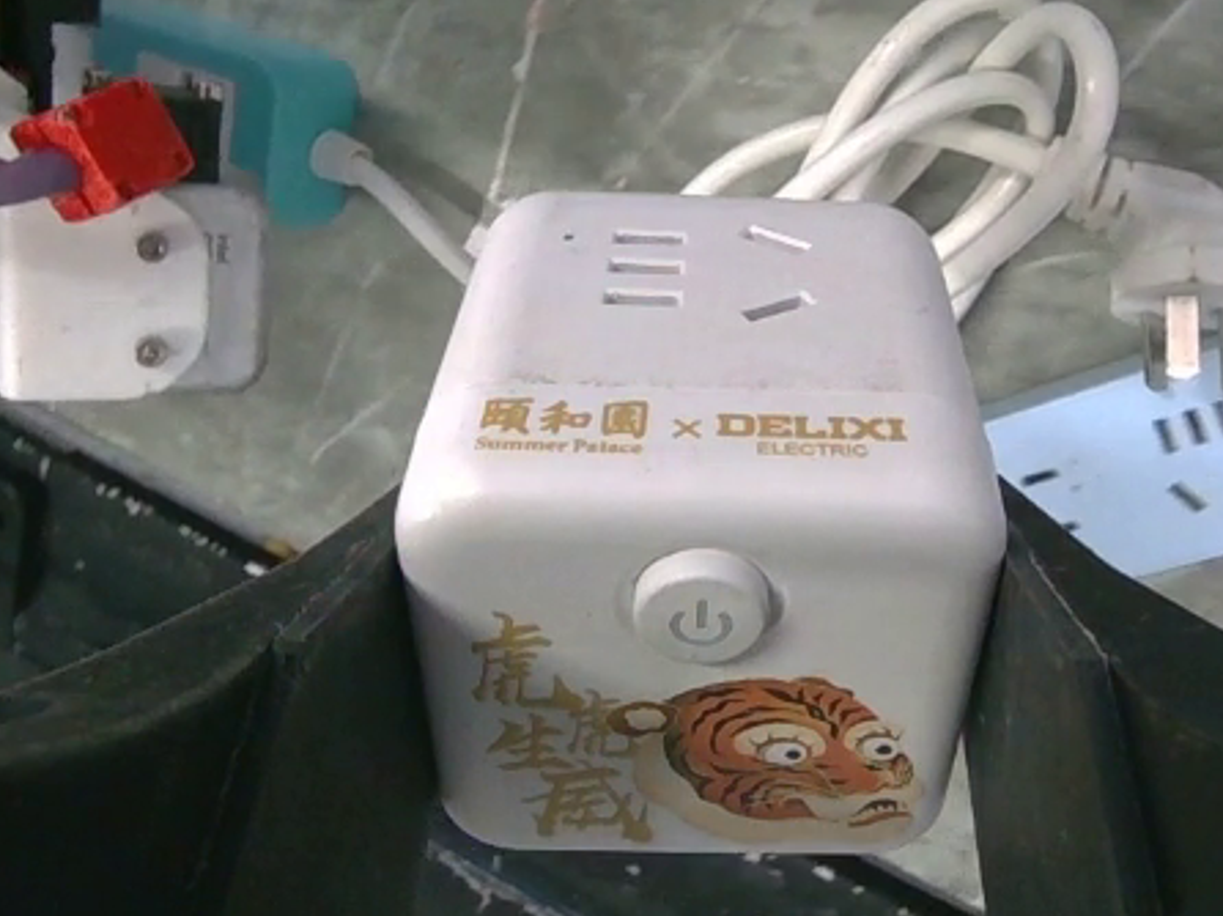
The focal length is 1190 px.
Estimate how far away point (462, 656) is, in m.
0.112
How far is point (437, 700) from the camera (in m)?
0.113
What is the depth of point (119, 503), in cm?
40.1
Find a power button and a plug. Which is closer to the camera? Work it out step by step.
Power button: at (700, 593), depth ~ 10.6 cm
Plug: at (1202, 283), depth ~ 22.3 cm
Depths: 10.6 < 22.3
Closer: power button
